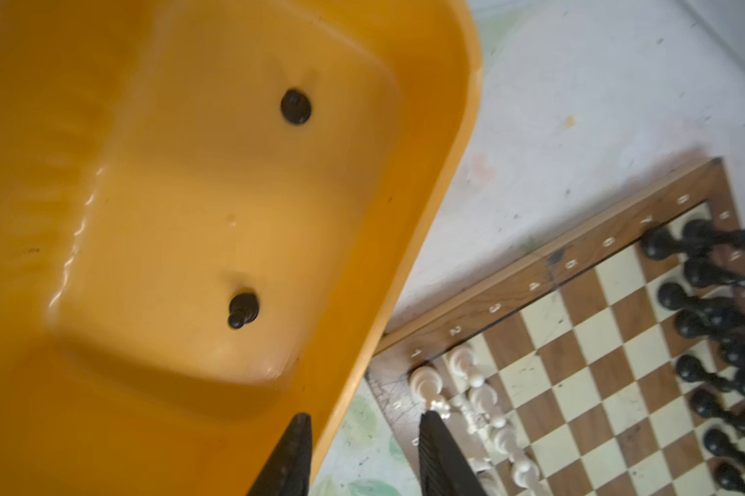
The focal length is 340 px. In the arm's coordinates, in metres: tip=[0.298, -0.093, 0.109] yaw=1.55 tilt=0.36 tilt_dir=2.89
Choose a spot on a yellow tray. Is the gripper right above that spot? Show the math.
Yellow tray: pixel (5, 215)
Going straight down, the gripper lands at: (356, 369)
Error right in the image ≈ -0.145 m
Error up in the image ≈ 0.056 m
Image right, in the arm's axes = (cos(yaw), sin(yaw)) = (cos(1.55), sin(1.55)) = (0.021, 1.000)
Image up, in the arm's axes = (-sin(yaw), cos(yaw)) = (-1.000, 0.021)
Move = error right * image right + error up * image up = -0.145 * (0.021, 1.000) + 0.056 * (-1.000, 0.021) = (-0.059, -0.144) m
Target = tip + move = (0.298, -0.093) + (-0.059, -0.144) = (0.239, -0.237) m
Distance to move = sqrt((-0.059)^2 + (-0.144)^2) = 0.156 m
Lined up (within 0.02 m)? 0.156 >= 0.02, so no
